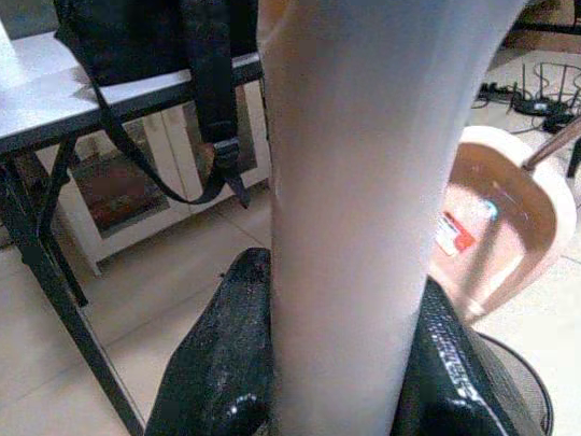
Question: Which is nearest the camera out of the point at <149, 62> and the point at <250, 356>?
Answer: point at <250, 356>

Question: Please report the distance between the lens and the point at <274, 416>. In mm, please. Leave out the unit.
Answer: 66

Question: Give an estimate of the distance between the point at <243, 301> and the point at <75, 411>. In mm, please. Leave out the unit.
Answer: 988

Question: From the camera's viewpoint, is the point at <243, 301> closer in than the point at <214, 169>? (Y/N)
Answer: Y

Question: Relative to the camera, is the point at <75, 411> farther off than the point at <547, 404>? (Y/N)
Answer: Y

